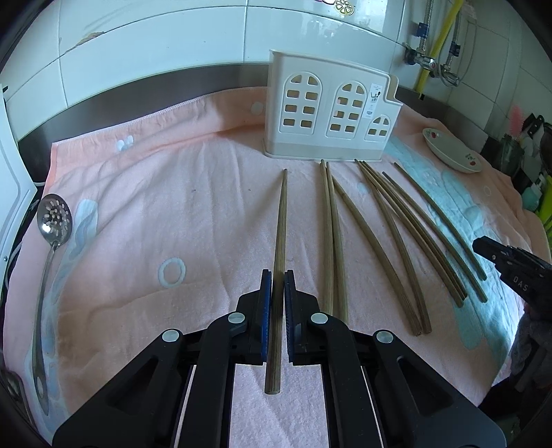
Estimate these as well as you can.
[request] At what distance from the camera does the point at (x=434, y=348) appear? Answer in mm. Roughly is fine. Say it as you would aloud.
[reply] One hundred twenty-six millimetres.
[request] Which lies at the greater depth: the point at (x=425, y=144) or the point at (x=138, y=100)?
[reply] The point at (x=425, y=144).
[request] Straight-line distance, the point at (x=434, y=348) to the point at (x=138, y=100)? Answer in mm. Roughly is fine. Say it as you would aloud.
[reply] Four hundred eighty-one millimetres.
[request] Range to the point at (x=98, y=190)? Answer in mm. Roughly is fine. Say it as you would aloud.
[reply] Two hundred four millimetres.
[request] Depth estimate for the point at (x=430, y=229), please. Answer in mm. Roughly is fine. Say it as you would aloud.
[reply] Two hundred twenty-one millimetres.
[request] I need to know: is the point at (x=360, y=241) nearer the camera than the point at (x=453, y=225) is? Write 1 for yes and 0 for no.
[reply] 1
